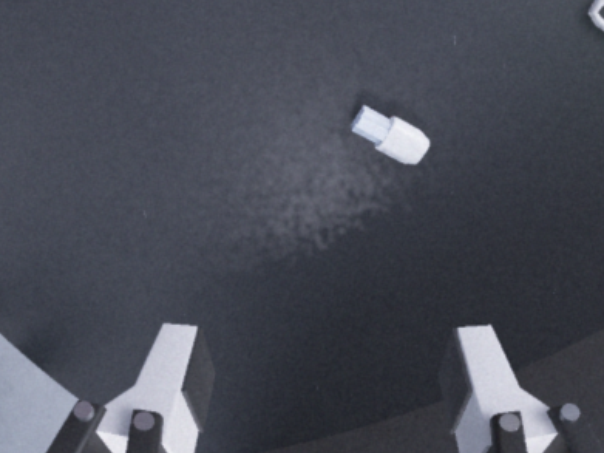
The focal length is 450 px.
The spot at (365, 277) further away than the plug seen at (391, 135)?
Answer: yes
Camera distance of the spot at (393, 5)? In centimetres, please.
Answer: 18.0 cm
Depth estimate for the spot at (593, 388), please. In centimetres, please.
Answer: 34.6 cm
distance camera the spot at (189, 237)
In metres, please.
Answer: 0.261 m
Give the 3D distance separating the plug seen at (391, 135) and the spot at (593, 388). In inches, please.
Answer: 13.2 in
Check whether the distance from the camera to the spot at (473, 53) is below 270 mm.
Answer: yes
